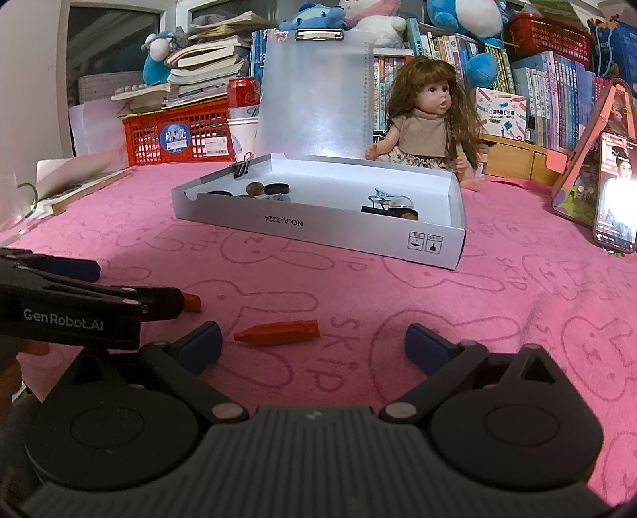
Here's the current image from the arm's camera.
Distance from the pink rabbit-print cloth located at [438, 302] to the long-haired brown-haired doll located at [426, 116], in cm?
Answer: 38.9 cm
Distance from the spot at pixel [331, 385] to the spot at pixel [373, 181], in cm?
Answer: 34.8 cm
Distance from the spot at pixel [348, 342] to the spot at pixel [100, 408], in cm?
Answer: 13.1 cm
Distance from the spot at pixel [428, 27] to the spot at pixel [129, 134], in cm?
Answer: 80.4 cm
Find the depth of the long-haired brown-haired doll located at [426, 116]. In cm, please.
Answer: 44.7 cm
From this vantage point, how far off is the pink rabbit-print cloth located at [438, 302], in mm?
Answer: 188 mm
